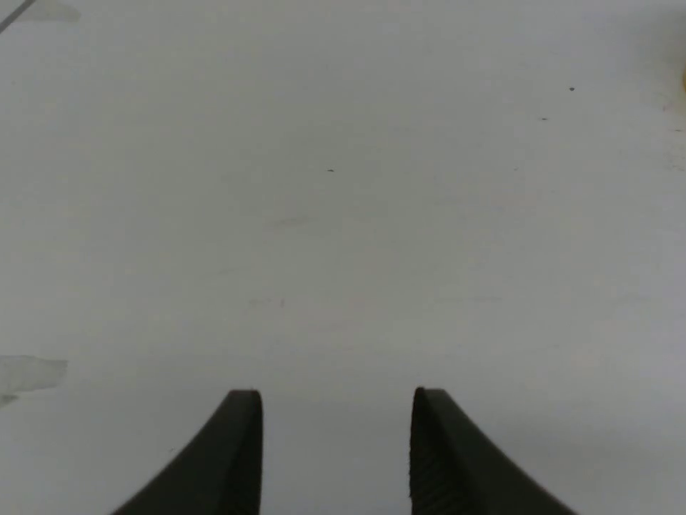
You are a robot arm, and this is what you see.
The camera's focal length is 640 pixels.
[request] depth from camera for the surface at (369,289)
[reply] 29.1 cm.
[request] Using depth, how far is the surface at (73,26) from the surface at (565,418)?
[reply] 43.3 cm.
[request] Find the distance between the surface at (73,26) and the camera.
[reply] 47.6 cm.
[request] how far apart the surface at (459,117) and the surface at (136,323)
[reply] 23.4 cm.
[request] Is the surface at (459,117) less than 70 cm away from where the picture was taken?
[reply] Yes.
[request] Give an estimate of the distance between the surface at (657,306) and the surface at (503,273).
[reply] 6.6 cm.
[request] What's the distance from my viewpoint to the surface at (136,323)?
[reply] 27.0 cm.
